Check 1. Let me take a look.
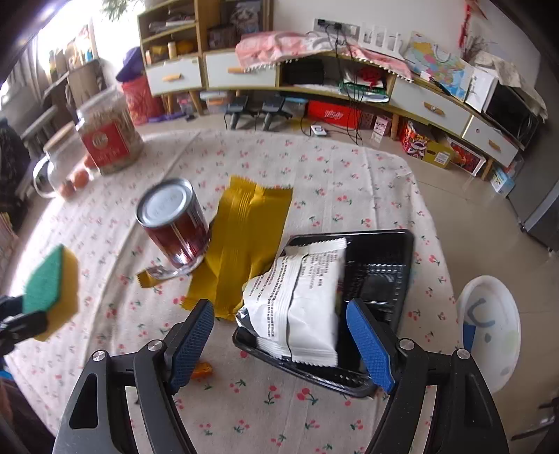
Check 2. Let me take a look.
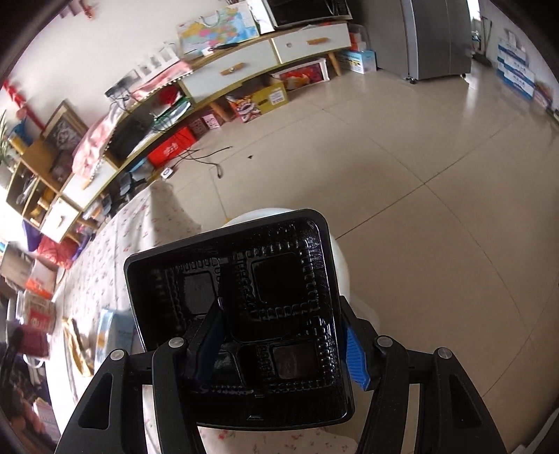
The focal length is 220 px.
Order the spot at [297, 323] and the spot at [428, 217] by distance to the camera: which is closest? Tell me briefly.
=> The spot at [297, 323], by the look of it.
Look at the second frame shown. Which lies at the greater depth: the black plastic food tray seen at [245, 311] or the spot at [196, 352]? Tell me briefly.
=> Farther: the black plastic food tray seen at [245, 311]
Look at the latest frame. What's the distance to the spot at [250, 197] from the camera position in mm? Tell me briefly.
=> Around 713mm.
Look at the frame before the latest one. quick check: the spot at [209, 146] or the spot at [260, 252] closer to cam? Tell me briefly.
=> Closer: the spot at [260, 252]
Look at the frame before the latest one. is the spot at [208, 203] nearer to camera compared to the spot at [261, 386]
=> no
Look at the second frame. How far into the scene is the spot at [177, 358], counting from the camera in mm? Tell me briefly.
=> Around 65mm.
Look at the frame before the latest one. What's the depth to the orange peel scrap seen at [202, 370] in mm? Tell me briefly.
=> 152mm, roughly.
